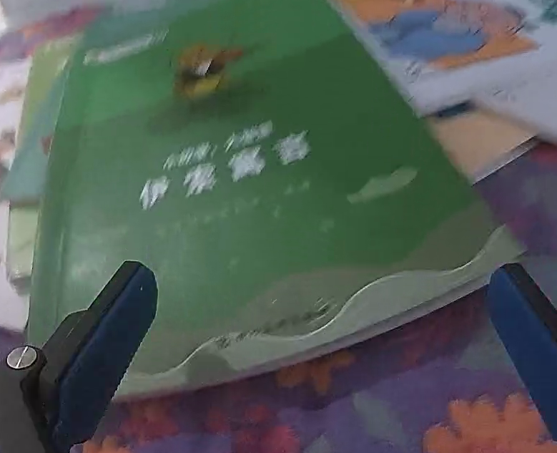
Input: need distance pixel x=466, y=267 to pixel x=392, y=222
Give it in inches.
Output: 1.1in
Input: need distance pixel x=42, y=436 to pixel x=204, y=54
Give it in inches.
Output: 7.7in
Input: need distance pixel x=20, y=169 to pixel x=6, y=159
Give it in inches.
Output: 1.5in
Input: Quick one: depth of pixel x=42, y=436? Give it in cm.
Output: 5.6cm
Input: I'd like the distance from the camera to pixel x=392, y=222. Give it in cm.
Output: 14.1cm
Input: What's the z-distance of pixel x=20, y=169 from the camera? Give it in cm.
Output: 20.3cm
